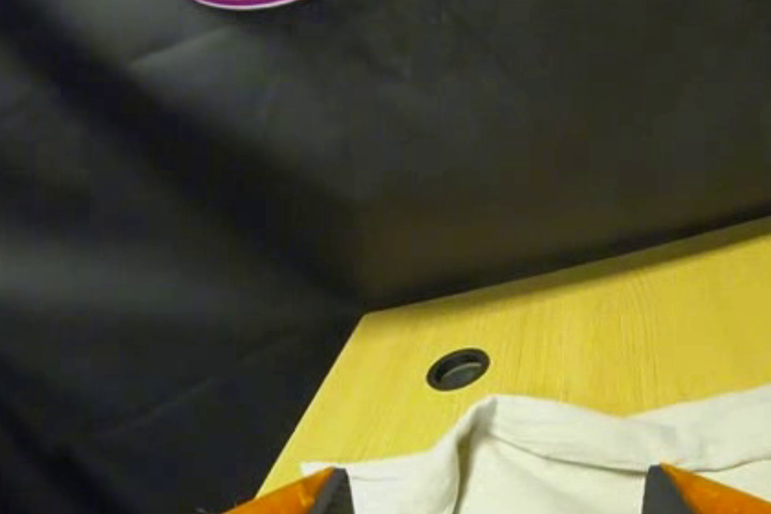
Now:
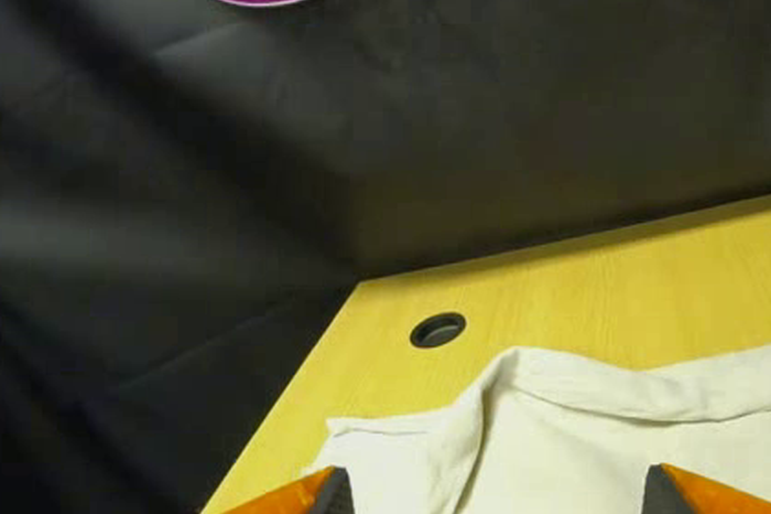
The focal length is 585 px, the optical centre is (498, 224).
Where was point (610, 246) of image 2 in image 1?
[640, 266]
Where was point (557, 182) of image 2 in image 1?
[583, 198]
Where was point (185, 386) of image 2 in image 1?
[177, 431]
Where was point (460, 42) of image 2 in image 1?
[475, 45]
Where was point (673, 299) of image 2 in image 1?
[722, 324]
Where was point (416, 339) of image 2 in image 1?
[433, 379]
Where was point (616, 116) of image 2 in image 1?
[647, 124]
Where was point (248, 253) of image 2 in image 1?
[239, 286]
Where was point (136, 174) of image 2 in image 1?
[113, 201]
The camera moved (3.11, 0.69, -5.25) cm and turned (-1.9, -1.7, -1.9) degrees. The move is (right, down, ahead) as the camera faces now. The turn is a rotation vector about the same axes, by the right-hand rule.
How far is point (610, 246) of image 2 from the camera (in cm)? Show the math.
In image 1: (640, 266)
Lens distortion: small
Corrected for the turn = (640, 266) rotated by (1.9, 1.7, 1.9) degrees = (657, 252)
Shift in x = 657 - 610 = 47 px
Pixels from centre = 657 - 498 = 159 px
Depth = (focal length * move right - pixels from centre * move ahead) / shift = (585 * 3.11 - 159 * (-5.25)) / 47 = (1819.35 - (-834.75)) / 47 = 2654.1 / 47 = 56.5 cm
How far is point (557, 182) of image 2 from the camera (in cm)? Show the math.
In image 1: (583, 198)
Lens distortion: small
Corrected for the turn = (583, 198) rotated by (1.9, 1.7, 1.9) degrees = (602, 182)
Shift in x = 602 - 557 = 45 px
Pixels from centre = 602 - 498 = 104 px
Depth = (focal length * move right - pixels from centre * move ahead) / shift = (585 * 3.11 - 104 * (-5.25)) / 45 = (1819.35 - (-546)) / 45 = 2365.35 / 45 = 52.6 cm
